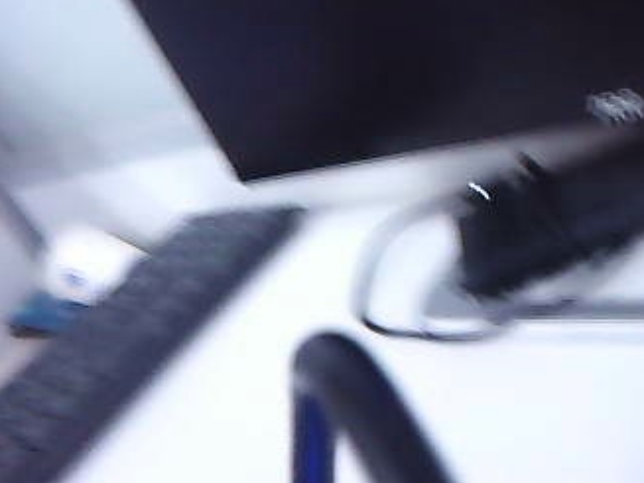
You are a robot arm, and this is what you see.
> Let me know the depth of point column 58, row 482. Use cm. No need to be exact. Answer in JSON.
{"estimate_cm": 55}
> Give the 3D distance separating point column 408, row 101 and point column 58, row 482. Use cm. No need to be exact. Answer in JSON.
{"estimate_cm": 30}
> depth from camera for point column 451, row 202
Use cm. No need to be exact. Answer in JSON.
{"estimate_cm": 59}
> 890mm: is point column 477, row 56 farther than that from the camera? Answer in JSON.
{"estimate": false}
